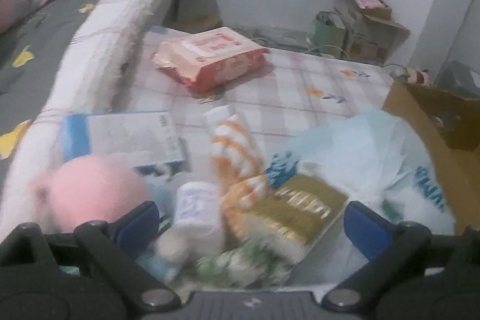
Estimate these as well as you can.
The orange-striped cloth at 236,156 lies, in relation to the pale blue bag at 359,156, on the left side of it in the image.
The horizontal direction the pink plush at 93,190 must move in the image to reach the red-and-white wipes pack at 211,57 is right.
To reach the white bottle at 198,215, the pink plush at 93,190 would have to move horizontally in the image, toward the right.
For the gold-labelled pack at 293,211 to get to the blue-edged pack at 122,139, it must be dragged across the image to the left.
